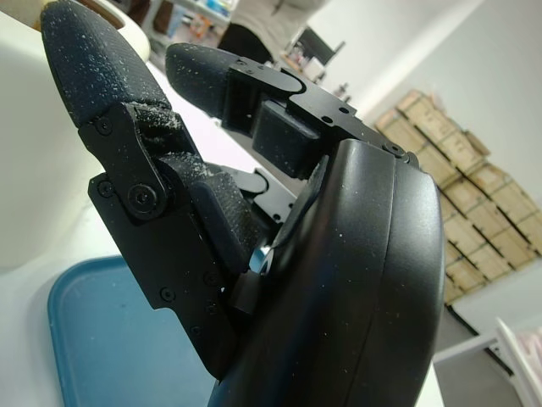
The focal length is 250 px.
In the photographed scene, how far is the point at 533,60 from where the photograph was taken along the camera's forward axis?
7.258 feet

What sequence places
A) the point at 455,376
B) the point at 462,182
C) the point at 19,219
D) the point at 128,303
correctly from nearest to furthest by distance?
the point at 19,219
the point at 128,303
the point at 455,376
the point at 462,182

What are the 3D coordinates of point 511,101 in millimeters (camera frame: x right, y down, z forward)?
(2402, -942, 2381)

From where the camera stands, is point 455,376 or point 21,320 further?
point 455,376

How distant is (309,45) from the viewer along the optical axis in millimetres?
2626

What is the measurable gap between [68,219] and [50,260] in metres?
0.037

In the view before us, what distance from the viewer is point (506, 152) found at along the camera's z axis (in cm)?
252.2

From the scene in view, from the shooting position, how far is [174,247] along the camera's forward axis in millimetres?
65

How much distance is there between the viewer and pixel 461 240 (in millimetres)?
2873

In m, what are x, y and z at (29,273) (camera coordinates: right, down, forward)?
(-0.185, 0.059, 0.199)

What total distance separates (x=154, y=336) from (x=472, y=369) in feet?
11.525

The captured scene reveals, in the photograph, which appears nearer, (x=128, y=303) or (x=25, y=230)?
(x=25, y=230)

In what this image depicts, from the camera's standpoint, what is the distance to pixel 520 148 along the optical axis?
8.100 feet

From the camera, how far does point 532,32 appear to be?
2.144 metres

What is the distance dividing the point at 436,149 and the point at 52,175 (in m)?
3.264

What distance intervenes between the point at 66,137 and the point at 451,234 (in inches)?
141.61

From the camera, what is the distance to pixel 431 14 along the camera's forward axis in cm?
246.5

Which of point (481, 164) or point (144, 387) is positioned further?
point (481, 164)

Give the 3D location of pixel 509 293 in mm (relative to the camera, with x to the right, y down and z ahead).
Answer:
(2853, 1089, 2852)

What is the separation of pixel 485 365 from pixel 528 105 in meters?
2.734

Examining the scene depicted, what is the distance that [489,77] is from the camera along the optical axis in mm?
2391

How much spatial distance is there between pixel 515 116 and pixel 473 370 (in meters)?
2.531

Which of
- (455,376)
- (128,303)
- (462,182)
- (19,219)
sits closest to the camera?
(19,219)
